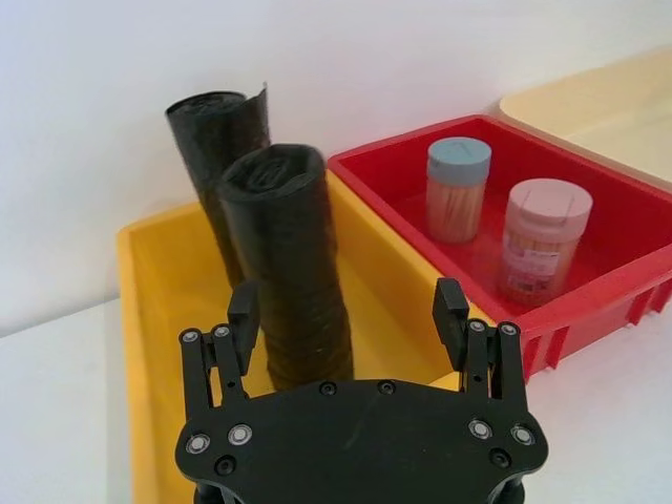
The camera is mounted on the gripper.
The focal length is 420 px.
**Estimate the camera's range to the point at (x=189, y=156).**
about 9.7 inches

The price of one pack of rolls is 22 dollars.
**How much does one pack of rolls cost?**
One pack of rolls costs 22 dollars.

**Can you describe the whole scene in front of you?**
Two black rolls stand in a yellow bin, next to a red bin holding two small clear containers of thin sticks, one with a blue lid and one with a pink lid. Part of a cream-coloured bin is visible at the right, and everything sits on a white surface against a pale wall. My black gripper fingers are in the foreground.

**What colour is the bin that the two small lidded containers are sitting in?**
Red

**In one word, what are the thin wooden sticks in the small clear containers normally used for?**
Toothpicking

